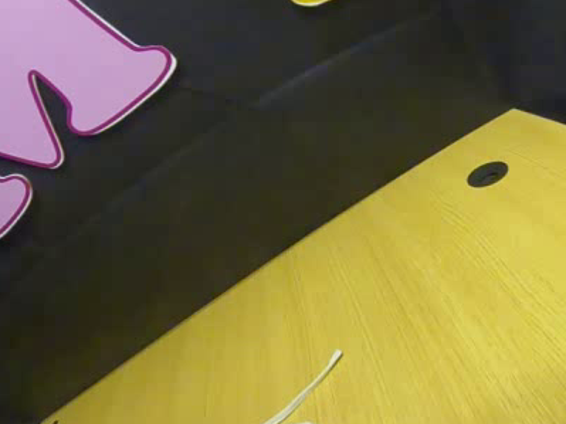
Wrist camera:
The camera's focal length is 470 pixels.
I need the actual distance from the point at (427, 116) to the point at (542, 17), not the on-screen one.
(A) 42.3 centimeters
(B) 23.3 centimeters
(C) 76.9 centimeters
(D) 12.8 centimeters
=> B
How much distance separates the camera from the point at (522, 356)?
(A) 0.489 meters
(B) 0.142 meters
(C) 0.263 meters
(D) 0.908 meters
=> C
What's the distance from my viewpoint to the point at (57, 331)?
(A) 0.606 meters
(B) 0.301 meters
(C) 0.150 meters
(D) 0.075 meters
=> A
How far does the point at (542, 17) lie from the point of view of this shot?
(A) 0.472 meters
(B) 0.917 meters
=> A
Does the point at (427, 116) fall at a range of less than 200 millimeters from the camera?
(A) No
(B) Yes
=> A
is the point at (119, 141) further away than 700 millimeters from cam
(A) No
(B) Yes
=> A
